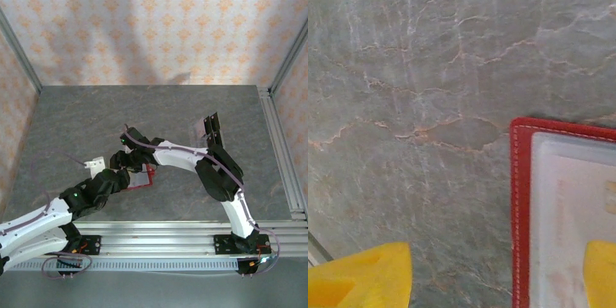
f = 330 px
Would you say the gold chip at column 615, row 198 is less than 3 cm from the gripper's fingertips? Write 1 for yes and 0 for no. 0
